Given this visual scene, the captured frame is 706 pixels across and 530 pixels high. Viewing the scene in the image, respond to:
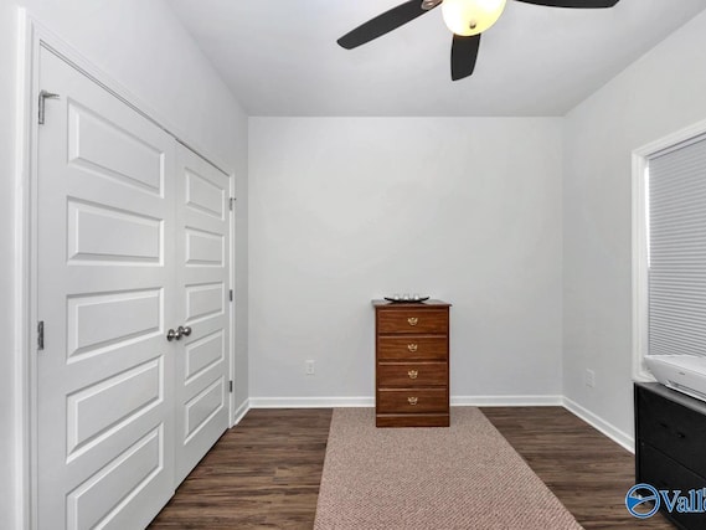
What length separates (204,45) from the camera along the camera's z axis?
237 centimetres

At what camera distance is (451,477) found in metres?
2.25

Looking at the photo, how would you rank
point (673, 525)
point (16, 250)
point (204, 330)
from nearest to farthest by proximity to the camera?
point (16, 250)
point (673, 525)
point (204, 330)

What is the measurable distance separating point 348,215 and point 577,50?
2.05 metres

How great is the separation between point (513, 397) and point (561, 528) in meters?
1.72

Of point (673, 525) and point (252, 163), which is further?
point (252, 163)

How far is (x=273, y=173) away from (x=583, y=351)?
3095mm

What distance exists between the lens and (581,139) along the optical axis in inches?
126

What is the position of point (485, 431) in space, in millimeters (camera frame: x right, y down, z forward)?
(1014, 1269, 2885)

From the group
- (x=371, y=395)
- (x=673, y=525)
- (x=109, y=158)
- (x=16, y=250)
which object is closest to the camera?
(x=16, y=250)

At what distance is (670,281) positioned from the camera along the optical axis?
2344mm

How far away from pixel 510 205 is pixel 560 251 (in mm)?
625

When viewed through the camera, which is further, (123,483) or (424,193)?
(424,193)

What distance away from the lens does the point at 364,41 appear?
1667 millimetres

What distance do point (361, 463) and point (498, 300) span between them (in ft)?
6.23

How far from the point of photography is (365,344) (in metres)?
3.47

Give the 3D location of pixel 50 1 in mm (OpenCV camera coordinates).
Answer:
(-997, -867, 1263)

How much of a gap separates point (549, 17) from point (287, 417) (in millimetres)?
3334

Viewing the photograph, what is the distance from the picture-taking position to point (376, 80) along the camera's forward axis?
2.79m

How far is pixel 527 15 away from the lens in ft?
6.78

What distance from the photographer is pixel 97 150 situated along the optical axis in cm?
148

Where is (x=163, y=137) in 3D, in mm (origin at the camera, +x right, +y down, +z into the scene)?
(-974, -656, 1960)

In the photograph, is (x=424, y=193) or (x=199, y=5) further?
(x=424, y=193)
